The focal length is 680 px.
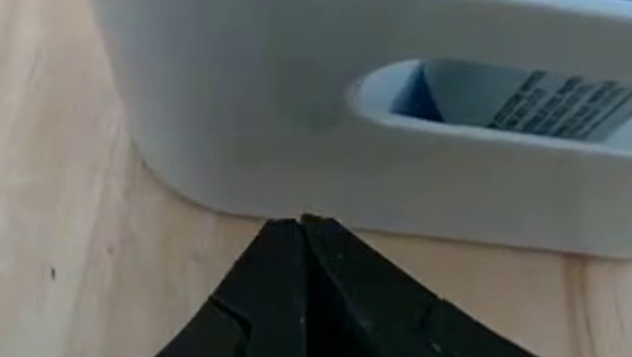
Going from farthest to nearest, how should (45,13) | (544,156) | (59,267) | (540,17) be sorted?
(45,13) → (59,267) → (544,156) → (540,17)

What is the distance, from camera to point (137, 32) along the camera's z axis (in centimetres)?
8.1

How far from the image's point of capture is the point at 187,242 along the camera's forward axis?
13.7 centimetres

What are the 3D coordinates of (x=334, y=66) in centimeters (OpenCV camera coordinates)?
(0.2, -1.3, 8.0)

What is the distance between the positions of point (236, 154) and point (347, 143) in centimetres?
1.8

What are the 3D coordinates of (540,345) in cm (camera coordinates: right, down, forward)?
(4.4, 3.3, 14.6)

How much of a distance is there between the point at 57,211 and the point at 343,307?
0.252ft

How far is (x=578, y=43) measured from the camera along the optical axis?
0.242 feet

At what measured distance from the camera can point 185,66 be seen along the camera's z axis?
3.31 inches

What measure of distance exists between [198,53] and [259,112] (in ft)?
0.050

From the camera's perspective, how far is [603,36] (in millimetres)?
72

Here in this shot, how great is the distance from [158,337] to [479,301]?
66 mm

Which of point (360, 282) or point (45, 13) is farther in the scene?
point (45, 13)

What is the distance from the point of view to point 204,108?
0.094 metres

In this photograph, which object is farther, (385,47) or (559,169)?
(559,169)

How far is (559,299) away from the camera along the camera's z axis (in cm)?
15.2

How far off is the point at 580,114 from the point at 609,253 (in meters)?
0.057

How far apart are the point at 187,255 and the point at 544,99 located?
0.073 metres

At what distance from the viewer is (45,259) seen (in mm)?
129

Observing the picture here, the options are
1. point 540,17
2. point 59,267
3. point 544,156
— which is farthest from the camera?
point 59,267

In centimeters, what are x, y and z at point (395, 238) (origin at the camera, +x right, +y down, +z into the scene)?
(1.6, 1.2, 14.8)

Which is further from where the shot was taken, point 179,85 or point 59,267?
point 59,267

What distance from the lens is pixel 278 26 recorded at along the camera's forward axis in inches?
2.86
